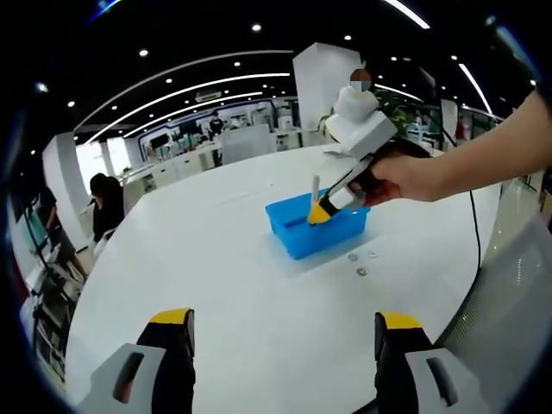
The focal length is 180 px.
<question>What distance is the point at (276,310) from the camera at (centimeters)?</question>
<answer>22.4 cm</answer>
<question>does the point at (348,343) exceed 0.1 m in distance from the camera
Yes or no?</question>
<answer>yes</answer>
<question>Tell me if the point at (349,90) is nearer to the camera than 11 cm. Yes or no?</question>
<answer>no</answer>
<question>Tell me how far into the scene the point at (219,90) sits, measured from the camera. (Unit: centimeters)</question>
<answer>386.4 cm</answer>
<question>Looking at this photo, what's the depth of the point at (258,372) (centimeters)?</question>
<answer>15.1 cm</answer>
